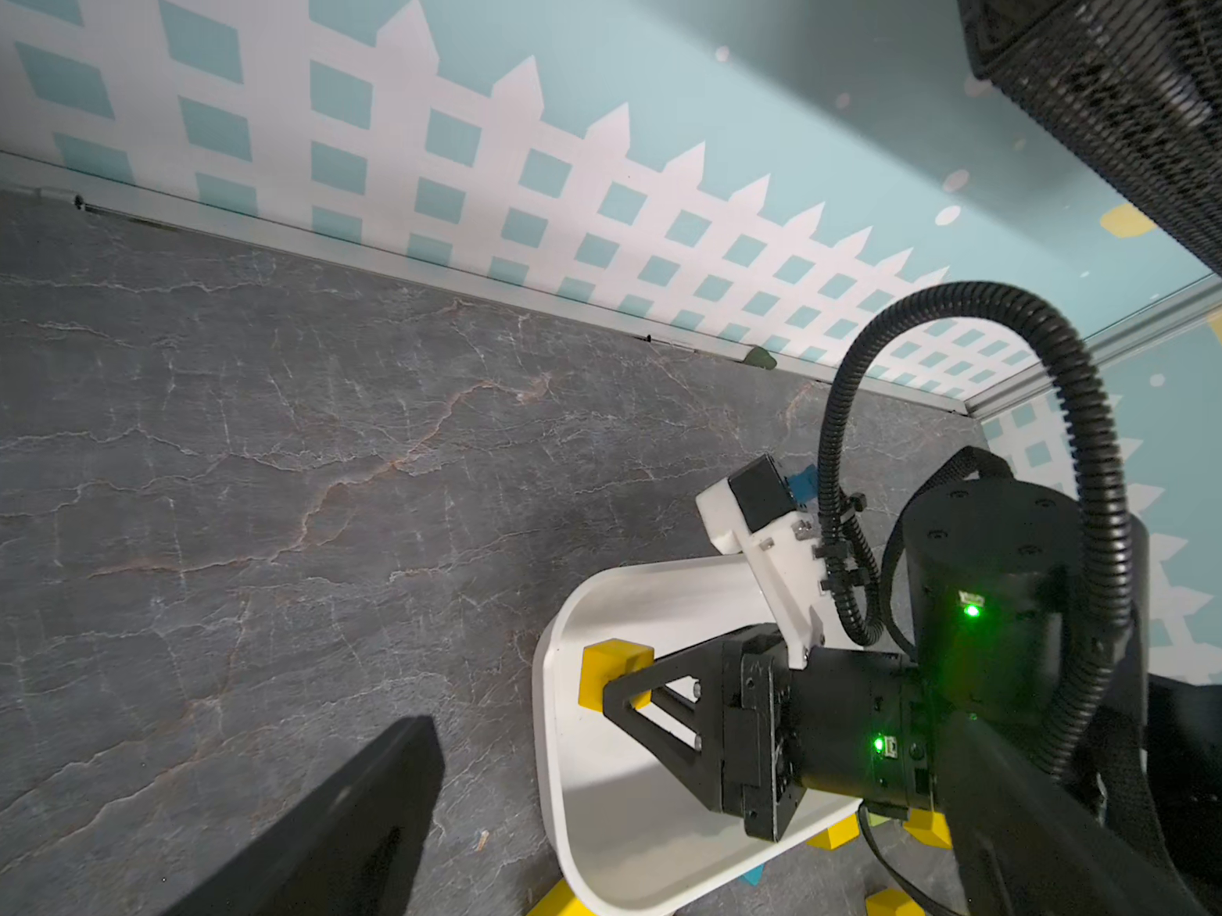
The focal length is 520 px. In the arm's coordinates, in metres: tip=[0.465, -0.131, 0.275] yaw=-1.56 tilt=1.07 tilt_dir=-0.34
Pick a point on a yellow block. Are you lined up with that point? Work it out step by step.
Yellow block: at (617, 656)
Going straight down, the gripper lands at: (432, 755)
Offset right in the image ≈ 0.074 m
Offset up in the image ≈ 0.045 m
Image right, in the arm's axes = (cos(yaw), sin(yaw)) = (cos(-1.56), sin(-1.56)) = (0.011, -1.000)
Image up, in the arm's axes = (-sin(yaw), cos(yaw)) = (1.000, 0.011)
Move = offset right × image right + offset up × image up = 0.074 × (0.011, -1.000) + 0.045 × (1.000, 0.011) = (0.046, -0.074) m
Goal = tip + move = (0.465, -0.131) + (0.046, -0.074) = (0.511, -0.205) m
Length of the move = √(0.046² + (-0.074)²) = 0.087 m
Lined up (within 0.02 m)? 0.087 ≥ 0.02, so no
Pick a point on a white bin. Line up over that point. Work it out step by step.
White bin: at (643, 846)
Going straight down, the gripper lands at: (432, 755)
Offset right in the image ≈ 0.129 m
Offset up in the image ≈ -0.045 m
Image right, in the arm's axes = (cos(yaw), sin(yaw)) = (cos(-1.56), sin(-1.56)) = (0.011, -1.000)
Image up, in the arm's axes = (-sin(yaw), cos(yaw)) = (1.000, 0.011)
Move = offset right × image right + offset up × image up = 0.129 × (0.011, -1.000) + (-0.045) × (1.000, 0.011) = (-0.044, -0.129) m
Goal = tip + move = (0.465, -0.131) + (-0.044, -0.129) = (0.421, -0.260) m
Length of the move = √((-0.044)² + (-0.129)²) = 0.136 m
Lined up already (within 0.02 m)? 0.136 ≥ 0.02, so no
